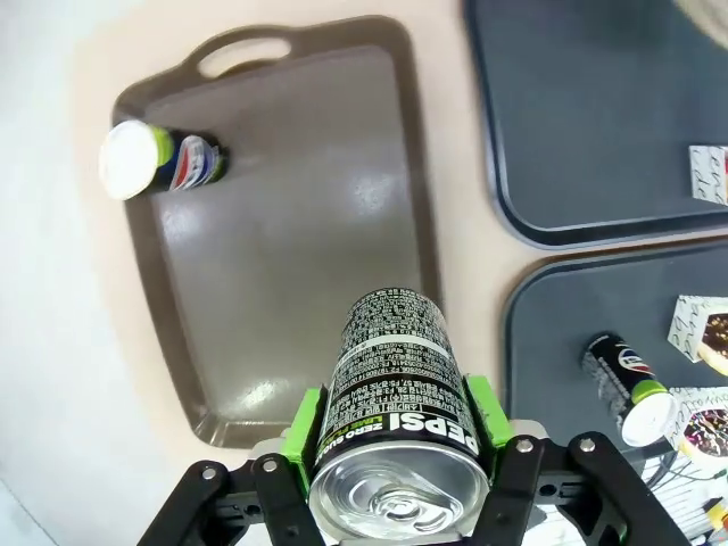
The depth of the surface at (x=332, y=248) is 35.9 centimetres.
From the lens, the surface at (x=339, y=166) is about 33.4 centimetres away.
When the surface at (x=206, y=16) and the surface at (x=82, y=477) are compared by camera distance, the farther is the surface at (x=82, y=477).
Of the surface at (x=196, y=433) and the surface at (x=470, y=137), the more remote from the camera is the surface at (x=196, y=433).
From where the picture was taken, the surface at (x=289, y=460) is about 10.0 centimetres away.
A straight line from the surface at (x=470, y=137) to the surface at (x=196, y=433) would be 41.8 centimetres long.
